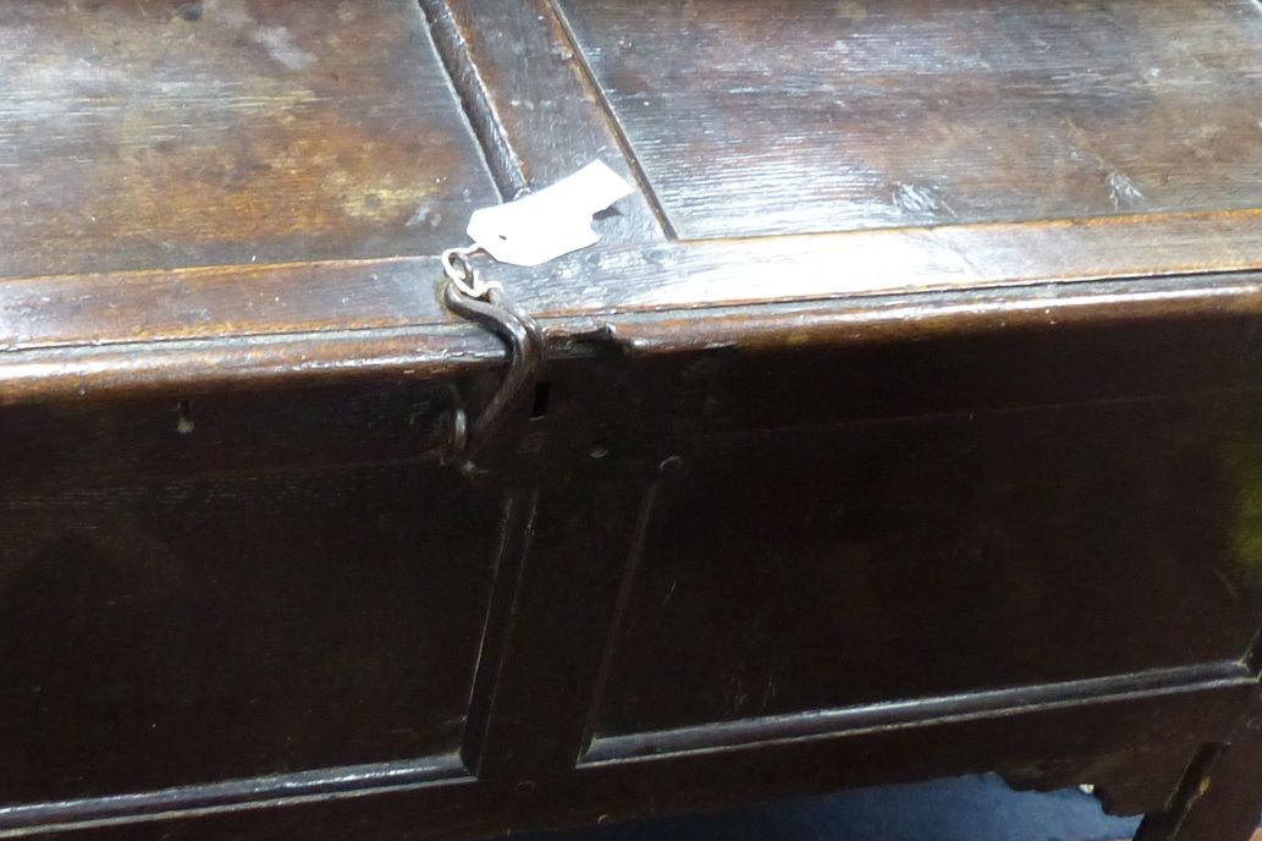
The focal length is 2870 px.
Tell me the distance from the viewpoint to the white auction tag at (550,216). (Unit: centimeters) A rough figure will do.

about 149cm

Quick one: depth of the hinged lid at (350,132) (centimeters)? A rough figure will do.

about 155cm

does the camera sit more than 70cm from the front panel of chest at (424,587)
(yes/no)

yes

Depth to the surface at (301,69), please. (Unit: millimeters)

about 1587mm

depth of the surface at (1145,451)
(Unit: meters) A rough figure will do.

about 1.62m

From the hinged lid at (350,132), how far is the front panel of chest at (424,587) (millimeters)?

about 249mm

